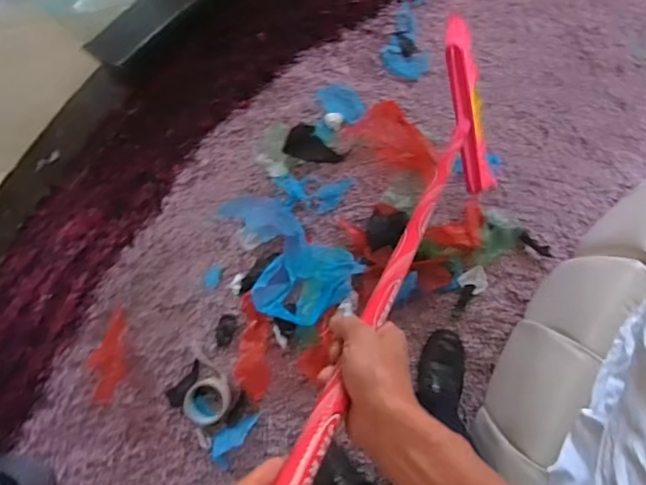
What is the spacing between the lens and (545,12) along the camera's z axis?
113.5 cm

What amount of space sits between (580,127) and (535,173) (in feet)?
0.50

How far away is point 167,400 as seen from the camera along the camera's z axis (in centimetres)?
121.3

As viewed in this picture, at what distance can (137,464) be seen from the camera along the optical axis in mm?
1226

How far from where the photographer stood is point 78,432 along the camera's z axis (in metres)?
1.24

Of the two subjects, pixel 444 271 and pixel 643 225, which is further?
pixel 444 271

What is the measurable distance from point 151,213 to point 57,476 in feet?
1.89

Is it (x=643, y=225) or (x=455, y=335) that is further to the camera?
(x=455, y=335)

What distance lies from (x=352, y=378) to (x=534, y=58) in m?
1.01

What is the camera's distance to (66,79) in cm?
120.9

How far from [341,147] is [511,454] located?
0.69m

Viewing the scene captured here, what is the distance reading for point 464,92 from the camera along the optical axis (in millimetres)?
859

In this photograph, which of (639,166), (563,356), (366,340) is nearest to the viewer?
(366,340)

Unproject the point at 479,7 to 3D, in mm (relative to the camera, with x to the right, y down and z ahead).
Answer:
(364, -546, 1161)

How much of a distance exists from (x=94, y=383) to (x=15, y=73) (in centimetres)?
66.6

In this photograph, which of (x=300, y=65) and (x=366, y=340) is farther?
(x=300, y=65)

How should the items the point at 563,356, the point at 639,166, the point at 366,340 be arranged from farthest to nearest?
the point at 639,166
the point at 563,356
the point at 366,340

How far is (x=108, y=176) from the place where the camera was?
4.099 ft

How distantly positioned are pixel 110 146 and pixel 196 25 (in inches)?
13.07

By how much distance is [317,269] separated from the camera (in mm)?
1154

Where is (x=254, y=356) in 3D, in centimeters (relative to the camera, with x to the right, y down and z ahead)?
(-13.9, 23.9, 119.0)

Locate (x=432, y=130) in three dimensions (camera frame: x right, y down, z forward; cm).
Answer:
(24.8, -25.2, 115.1)

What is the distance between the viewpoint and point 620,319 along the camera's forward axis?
31.25 inches
